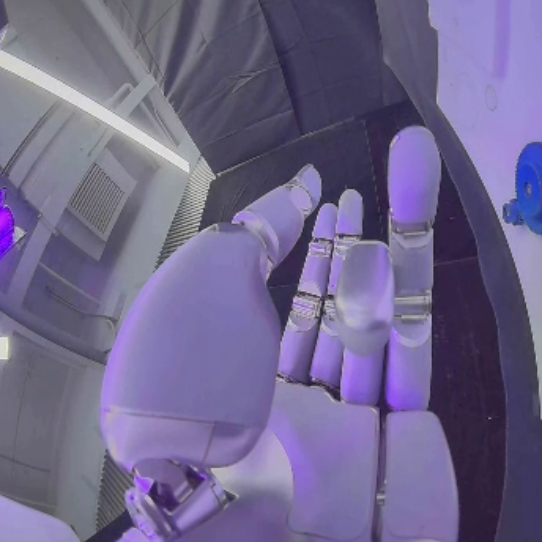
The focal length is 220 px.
- excess range of the spot at pixel (296, 117) relative to the spot at pixel (443, 337): 22 in
- excess range of the spot at pixel (170, 204) relative to the spot at pixel (199, 196): 16 in
- excess range of the spot at pixel (189, 63) relative to the spot at pixel (248, 24): 6 in
- depth to the spot at pixel (289, 60): 34 in
